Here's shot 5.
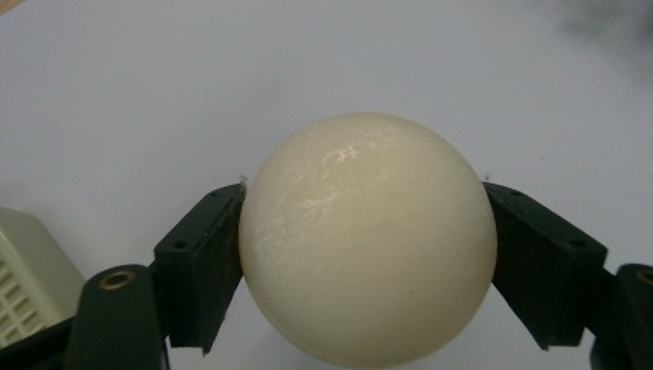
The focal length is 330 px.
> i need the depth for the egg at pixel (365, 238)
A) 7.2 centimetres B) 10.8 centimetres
A
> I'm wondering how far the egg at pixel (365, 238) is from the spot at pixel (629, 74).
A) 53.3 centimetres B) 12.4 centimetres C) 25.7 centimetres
C
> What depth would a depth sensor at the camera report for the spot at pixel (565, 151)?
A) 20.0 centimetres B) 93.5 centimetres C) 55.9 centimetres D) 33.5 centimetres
A
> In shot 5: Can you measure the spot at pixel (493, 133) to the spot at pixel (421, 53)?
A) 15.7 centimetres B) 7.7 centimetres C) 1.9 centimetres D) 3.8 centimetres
B
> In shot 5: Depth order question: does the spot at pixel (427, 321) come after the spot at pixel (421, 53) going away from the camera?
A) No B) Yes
A
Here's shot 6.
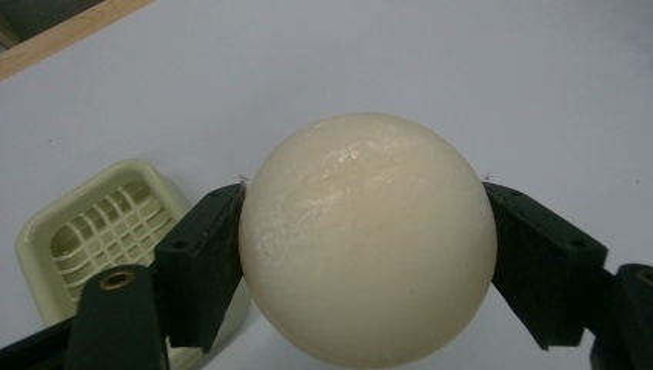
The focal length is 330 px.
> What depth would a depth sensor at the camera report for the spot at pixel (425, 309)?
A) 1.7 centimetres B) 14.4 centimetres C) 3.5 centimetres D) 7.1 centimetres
D
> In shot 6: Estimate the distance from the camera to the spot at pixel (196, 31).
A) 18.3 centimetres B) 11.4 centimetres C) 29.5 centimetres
C
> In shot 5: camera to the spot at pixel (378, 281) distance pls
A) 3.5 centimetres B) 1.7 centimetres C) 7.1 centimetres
C
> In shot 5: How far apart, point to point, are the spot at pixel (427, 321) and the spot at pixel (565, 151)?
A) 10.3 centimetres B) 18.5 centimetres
B
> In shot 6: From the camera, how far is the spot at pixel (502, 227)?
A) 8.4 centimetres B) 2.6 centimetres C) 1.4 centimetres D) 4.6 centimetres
A
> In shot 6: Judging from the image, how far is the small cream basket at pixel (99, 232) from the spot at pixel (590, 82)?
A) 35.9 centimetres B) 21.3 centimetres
A
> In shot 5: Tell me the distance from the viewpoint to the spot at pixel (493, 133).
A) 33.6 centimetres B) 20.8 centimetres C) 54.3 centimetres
B
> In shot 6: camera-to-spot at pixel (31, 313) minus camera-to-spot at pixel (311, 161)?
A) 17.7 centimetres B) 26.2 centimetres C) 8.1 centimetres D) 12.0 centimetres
D
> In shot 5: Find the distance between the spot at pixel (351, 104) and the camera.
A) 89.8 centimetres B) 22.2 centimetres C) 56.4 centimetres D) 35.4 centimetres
B
